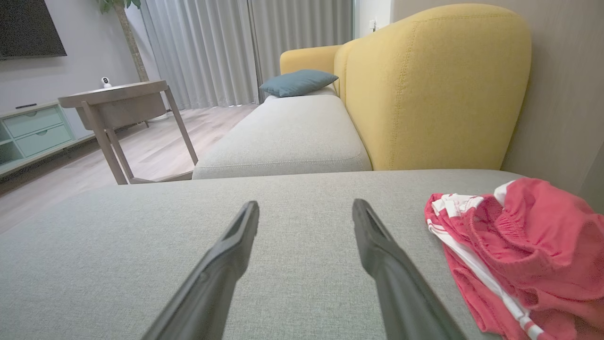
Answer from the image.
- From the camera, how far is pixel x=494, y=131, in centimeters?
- around 53.2 cm
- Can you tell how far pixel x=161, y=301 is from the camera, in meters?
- around 0.252 m
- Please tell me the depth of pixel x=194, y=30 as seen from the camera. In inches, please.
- around 131.0 in
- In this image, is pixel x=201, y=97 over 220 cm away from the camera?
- yes
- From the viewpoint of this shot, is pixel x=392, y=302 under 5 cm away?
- no
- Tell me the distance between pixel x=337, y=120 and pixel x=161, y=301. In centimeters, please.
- around 85.8 cm
